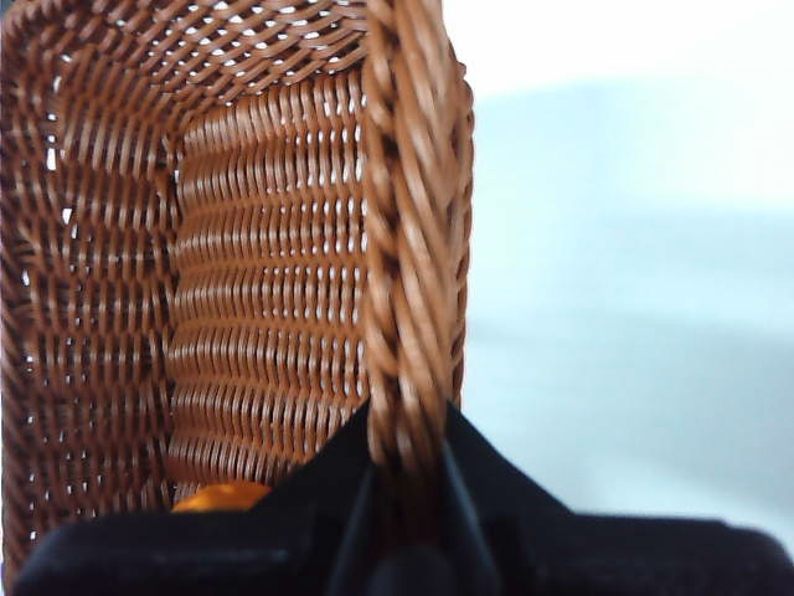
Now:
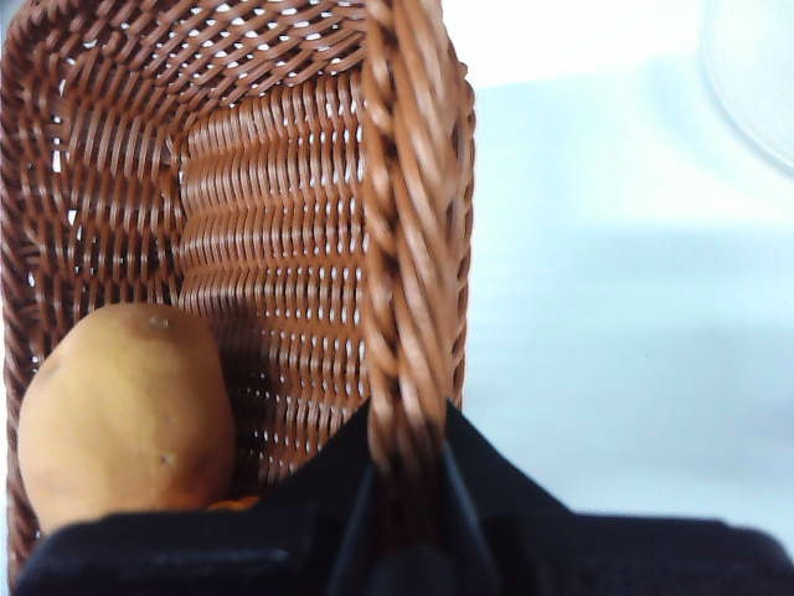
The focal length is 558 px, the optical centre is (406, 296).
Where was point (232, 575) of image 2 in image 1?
on the gripper
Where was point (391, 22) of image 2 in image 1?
moved
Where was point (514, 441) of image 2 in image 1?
[715, 393]
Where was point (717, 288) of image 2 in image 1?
out of view
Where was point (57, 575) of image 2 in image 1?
on the gripper
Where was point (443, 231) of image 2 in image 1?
moved
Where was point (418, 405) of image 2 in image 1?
moved
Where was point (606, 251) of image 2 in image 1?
out of view
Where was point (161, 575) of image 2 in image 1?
on the gripper
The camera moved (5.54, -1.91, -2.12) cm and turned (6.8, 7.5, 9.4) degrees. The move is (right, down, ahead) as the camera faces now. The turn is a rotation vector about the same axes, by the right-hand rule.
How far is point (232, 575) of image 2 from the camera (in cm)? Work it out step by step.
Match in image 1: it moves with the camera, so can't triangulate
Estimated depth: about 5.3 cm
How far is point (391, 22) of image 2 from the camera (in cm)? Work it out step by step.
Match in image 1: it moved, so can't triangulate
Estimated depth: about 10.6 cm
